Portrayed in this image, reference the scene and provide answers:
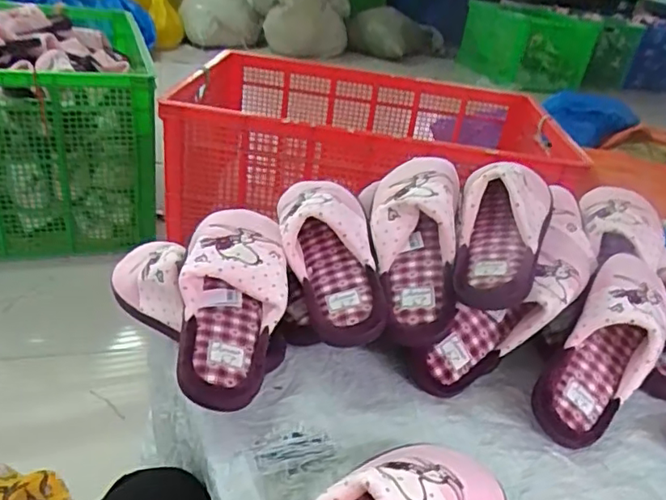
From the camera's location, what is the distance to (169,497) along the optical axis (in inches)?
20.88

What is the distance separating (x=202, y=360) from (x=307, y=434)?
0.378 feet

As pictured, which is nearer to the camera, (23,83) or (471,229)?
(471,229)

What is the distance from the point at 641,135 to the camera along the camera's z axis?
7.113ft

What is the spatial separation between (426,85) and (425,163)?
4.083 ft

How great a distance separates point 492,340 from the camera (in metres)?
0.602

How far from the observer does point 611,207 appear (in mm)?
723

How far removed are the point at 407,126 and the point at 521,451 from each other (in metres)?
1.589

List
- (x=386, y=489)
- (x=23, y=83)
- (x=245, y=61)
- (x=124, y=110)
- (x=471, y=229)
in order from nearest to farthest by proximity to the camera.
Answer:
(x=386, y=489) → (x=471, y=229) → (x=23, y=83) → (x=124, y=110) → (x=245, y=61)

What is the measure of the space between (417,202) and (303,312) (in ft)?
0.549

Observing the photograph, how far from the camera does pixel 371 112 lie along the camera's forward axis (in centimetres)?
194.4

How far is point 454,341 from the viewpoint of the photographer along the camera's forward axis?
58.8cm

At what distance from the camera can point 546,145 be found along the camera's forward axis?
155.1cm

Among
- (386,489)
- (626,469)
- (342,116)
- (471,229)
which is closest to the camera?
(386,489)

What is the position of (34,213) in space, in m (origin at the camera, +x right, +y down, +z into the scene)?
(-0.775, -0.094, 1.469)

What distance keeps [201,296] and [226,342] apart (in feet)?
0.172

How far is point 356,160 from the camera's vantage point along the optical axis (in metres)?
1.317

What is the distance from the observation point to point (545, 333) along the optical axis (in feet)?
2.139

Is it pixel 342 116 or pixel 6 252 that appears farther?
pixel 342 116

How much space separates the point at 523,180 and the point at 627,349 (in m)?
0.209

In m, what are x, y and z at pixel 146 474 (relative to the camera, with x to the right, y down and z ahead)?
(-0.174, 0.210, 0.531)

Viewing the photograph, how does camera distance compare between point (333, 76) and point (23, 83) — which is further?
point (333, 76)

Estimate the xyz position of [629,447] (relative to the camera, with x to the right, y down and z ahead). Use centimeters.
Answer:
(29.0, 19.2, 55.7)
